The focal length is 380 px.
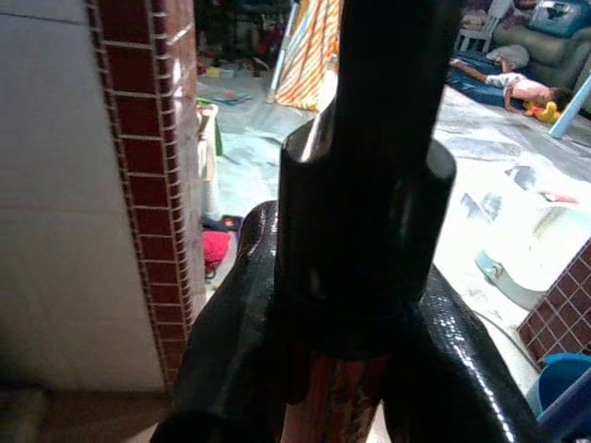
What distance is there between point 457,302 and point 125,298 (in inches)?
25.73

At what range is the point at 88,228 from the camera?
21.14 inches

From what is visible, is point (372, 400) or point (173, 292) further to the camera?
point (173, 292)

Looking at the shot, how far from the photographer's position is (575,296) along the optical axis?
2.950 feet

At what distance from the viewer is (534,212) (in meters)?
1.265

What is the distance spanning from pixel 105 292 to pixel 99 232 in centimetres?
13.1

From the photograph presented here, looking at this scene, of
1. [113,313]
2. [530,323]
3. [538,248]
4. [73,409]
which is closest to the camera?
[113,313]

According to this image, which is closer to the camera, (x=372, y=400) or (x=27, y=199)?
(x=372, y=400)

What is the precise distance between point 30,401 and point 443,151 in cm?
98.3

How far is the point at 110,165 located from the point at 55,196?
10.1 cm

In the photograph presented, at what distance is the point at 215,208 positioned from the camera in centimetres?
123.9

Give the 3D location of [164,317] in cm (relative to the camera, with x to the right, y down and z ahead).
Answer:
(-22.7, 16.9, 64.5)

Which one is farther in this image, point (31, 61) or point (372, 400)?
point (31, 61)

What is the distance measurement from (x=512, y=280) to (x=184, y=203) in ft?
3.489

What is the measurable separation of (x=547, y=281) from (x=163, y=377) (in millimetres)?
1120

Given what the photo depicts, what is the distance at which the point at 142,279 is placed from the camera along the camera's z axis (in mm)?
594

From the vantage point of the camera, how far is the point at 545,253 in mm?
1259

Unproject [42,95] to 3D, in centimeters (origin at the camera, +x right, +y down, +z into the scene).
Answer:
(-28.7, -14.0, 42.2)

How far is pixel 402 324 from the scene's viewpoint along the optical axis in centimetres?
6.1

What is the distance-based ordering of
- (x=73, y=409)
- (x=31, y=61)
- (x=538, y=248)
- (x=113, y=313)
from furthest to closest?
(x=538, y=248) → (x=73, y=409) → (x=113, y=313) → (x=31, y=61)

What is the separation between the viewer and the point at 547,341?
0.967 meters

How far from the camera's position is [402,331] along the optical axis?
0.202ft

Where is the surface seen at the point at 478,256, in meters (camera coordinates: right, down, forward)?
(0.626, 0.124, 1.282)
